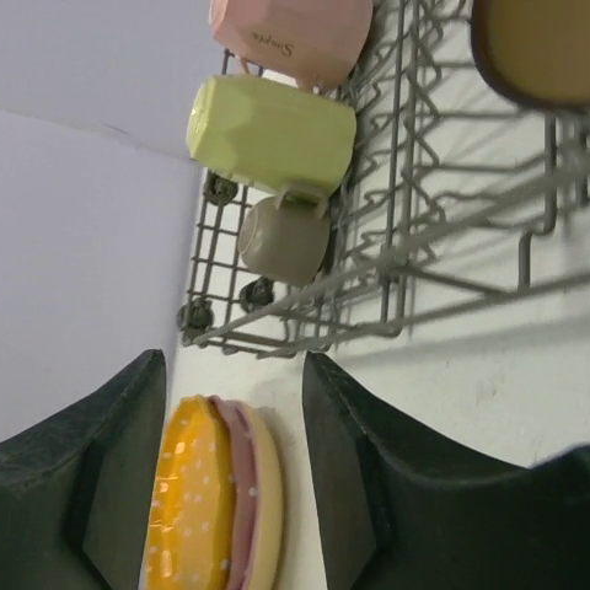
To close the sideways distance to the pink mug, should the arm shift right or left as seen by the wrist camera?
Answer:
right
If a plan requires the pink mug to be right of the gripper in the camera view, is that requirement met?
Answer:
yes
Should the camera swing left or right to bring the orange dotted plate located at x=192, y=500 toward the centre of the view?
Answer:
left
